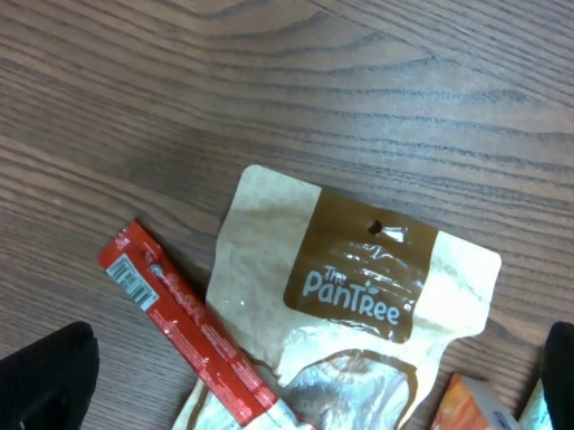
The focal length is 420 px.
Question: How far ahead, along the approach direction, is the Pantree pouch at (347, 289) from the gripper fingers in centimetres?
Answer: The forward offset of the Pantree pouch at (347, 289) from the gripper's fingertips along the gripper's pointing direction is 10.6cm.

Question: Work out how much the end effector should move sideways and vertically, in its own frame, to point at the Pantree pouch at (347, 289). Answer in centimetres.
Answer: The in-plane displacement from the gripper axis to the Pantree pouch at (347, 289) amounts to 1.8cm right and 6.7cm down.

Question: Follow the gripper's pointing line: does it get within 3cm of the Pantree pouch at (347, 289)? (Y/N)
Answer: N.

